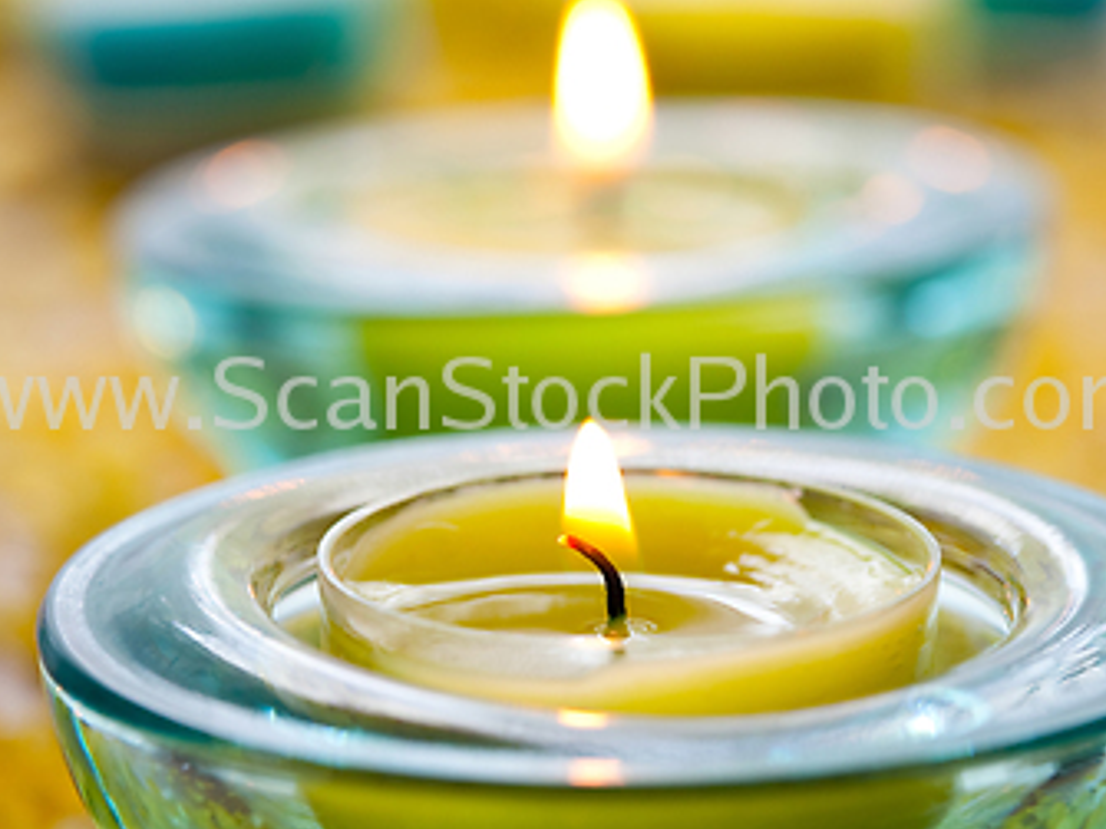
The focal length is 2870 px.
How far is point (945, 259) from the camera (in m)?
0.234
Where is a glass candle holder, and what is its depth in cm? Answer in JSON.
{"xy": [635, 797], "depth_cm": 15.7}
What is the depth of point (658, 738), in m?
0.160
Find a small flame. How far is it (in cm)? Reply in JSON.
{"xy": [602, 84], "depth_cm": 27.2}
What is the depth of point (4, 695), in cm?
25.0
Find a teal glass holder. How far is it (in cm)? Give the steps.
Pixel: (582, 272)
Edges: (127, 292), (1038, 246)
Size in pixels = √((1038 - 127)² + (292 - 246)²) = 912 px
True size ≈ 7.7 cm
Depth = focal length × true size / size in pixels = 2870 × 7.7 / 912 = 24.2 cm
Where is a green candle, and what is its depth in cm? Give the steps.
Pixel: (658, 622)
Edges: (321, 582), (935, 596)
Size in pixels = √((935 - 321)² + (596 - 582)²) = 614 px
True size ≈ 3.8 cm
Depth = focal length × true size / size in pixels = 2870 × 3.8 / 614 = 17.8 cm
